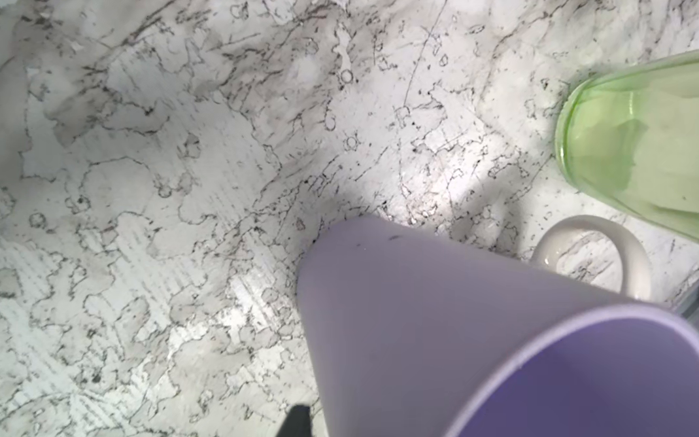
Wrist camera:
The real-world distance between the spot at (84,349) and the spot at (429,376) is approximately 14.5 centimetres.
The spot at (118,436) is at a depth of 18.4 centimetres.
The direct distance between the spot at (187,165) and the spot at (609,251) works out to 23.6 centimetres.
Comparing how far the spot at (187,165) and the spot at (429,376) are from the camera, the farther is the spot at (187,165).
Looking at the spot at (261,374) and the spot at (609,251), the camera sits closer to the spot at (261,374).
The real-world distance between the spot at (261,374) and the spot at (118,436) is approximately 5.9 centimetres.
The spot at (84,349) has a depth from the camera of 17.1 centimetres.
The camera depth at the spot at (565,232) is 20.5 centimetres.
